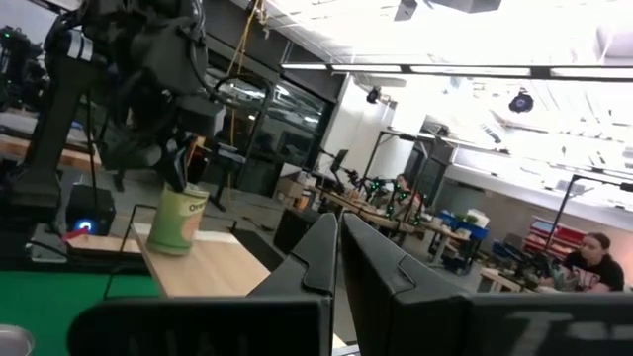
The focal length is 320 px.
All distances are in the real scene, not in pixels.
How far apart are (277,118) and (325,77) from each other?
101.6 centimetres

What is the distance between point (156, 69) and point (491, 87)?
407.2cm

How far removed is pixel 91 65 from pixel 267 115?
4.447 m

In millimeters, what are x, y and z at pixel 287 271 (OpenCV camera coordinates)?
(-5, 20, 67)

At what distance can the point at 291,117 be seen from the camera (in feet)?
16.538

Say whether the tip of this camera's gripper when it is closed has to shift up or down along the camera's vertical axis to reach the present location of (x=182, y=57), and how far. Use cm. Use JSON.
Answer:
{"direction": "up", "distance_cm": 14.1}

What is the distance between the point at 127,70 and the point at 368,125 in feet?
15.449

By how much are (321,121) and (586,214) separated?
3752mm

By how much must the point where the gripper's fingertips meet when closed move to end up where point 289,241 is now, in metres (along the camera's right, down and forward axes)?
(-0.289, 0.761, 3.668)

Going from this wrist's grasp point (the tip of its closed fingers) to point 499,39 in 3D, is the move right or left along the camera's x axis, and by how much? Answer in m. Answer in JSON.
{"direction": "right", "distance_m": 1.522}

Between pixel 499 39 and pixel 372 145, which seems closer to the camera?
pixel 499 39

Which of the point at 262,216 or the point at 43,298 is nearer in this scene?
the point at 43,298

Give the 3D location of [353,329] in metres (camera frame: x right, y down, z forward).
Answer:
(0.327, 1.247, 2.583)

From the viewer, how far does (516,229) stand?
174.27 inches

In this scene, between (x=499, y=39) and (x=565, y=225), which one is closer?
(x=499, y=39)

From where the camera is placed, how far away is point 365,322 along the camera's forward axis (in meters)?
0.077

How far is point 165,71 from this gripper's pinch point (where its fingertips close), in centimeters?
29.4

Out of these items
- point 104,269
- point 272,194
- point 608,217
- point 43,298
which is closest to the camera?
point 43,298

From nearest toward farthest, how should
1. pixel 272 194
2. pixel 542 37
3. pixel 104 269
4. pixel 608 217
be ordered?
pixel 104 269 < pixel 542 37 < pixel 608 217 < pixel 272 194

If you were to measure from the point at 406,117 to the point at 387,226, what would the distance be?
6.267 feet

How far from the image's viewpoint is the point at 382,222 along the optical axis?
3.427 metres

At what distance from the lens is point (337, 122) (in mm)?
5034

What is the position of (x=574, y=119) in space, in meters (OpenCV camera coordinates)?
(2.883, -0.618, 3.510)

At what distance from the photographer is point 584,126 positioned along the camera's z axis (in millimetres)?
3631

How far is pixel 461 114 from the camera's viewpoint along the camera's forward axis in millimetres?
4424

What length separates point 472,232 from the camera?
455.8 centimetres

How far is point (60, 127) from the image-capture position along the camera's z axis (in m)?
0.535
